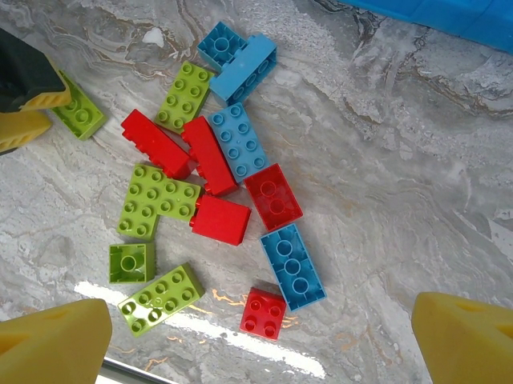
From the light blue lego seen at 301,287, the spot where the red lego seen at 278,208 is lies, in the camera's frame, 0.019 metres left, 0.064 metres up and 0.003 metres forward.
For the lime brick seen at 177,290 to get to the red lego seen at 278,208, it must be dragged across the image to the right.
Vertical direction in the photo, the lime brick seen at 177,290 to the red lego seen at 278,208: up.
